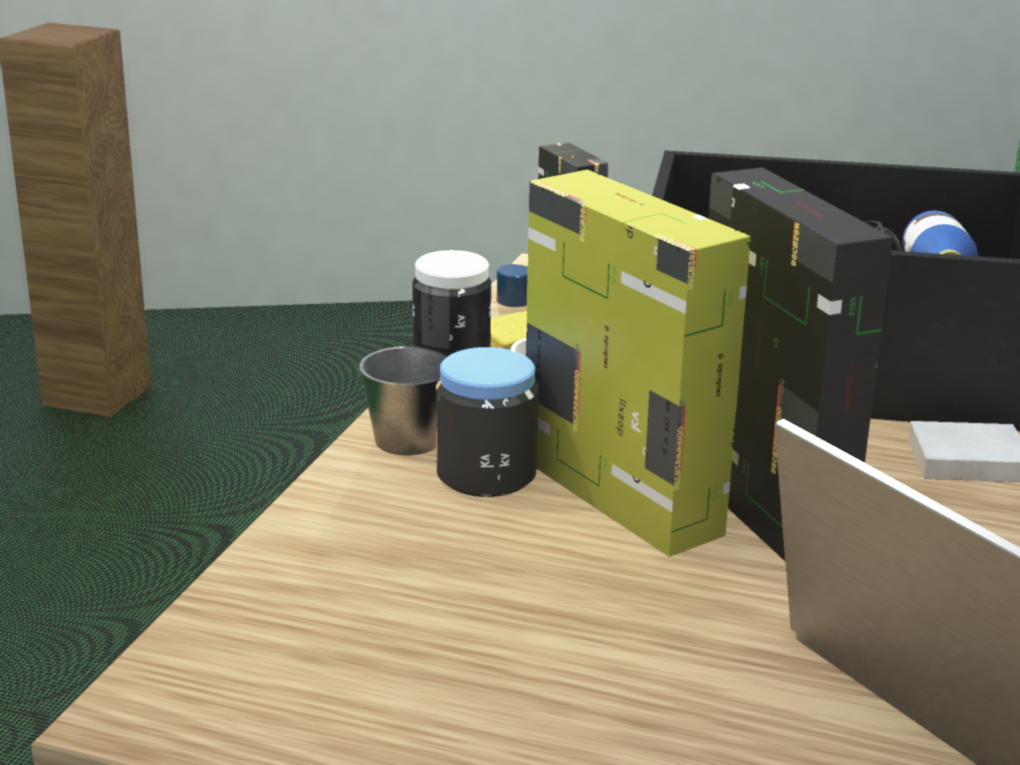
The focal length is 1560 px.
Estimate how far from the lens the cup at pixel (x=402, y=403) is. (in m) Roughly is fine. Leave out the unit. 1.4
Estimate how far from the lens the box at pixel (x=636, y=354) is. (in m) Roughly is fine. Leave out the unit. 1.3
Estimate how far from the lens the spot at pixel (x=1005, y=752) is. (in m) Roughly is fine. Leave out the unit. 1.0
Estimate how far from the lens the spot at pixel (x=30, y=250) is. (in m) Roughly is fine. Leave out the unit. 3.4
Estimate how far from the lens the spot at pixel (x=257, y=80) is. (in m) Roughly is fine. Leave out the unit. 3.9
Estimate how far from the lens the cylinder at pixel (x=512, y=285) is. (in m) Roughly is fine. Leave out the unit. 1.8
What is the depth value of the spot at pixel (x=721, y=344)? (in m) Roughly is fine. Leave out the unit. 1.2
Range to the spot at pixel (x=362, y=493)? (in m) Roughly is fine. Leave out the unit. 1.4
